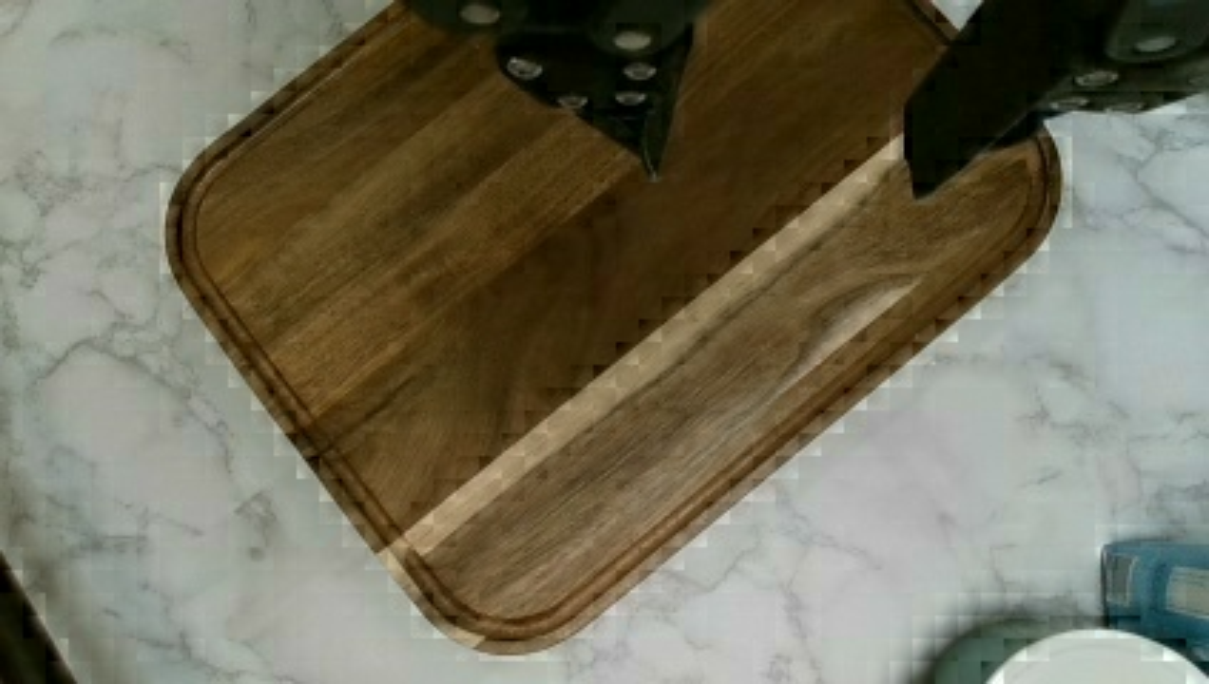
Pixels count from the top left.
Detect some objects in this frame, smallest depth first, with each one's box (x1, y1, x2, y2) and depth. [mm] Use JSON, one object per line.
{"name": "blue cloth", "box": [1101, 542, 1209, 670], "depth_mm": 393}
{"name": "wooden cutting board", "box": [168, 0, 1058, 653], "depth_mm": 436}

